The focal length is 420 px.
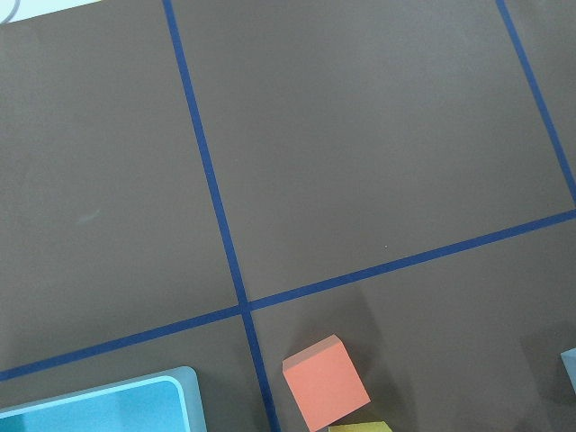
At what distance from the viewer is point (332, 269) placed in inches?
18.31

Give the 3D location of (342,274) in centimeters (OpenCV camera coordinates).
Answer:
(6.1, 6.3, 46.5)

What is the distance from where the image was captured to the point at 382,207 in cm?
47.8

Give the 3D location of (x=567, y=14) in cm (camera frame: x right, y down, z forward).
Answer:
(35.3, -25.6, 52.3)

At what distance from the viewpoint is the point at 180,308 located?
1.492ft

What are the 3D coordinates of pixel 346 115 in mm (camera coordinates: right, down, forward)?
(69, -121, 494)

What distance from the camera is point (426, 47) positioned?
20.08 inches

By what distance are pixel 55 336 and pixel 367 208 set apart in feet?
1.209

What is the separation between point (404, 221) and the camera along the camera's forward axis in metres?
0.476

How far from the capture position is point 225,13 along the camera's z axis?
1.676ft

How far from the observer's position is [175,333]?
17.73 inches

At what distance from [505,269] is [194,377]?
0.358m

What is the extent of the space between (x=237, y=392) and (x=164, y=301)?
0.125 metres

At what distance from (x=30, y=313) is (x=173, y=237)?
172 mm

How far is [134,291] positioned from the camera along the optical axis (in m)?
0.456

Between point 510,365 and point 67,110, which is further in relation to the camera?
point 67,110

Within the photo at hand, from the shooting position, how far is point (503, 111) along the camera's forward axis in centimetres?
49.9

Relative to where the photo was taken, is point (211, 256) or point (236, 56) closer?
point (211, 256)

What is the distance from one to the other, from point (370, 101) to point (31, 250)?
0.422 m

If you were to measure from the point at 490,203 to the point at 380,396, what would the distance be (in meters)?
0.249
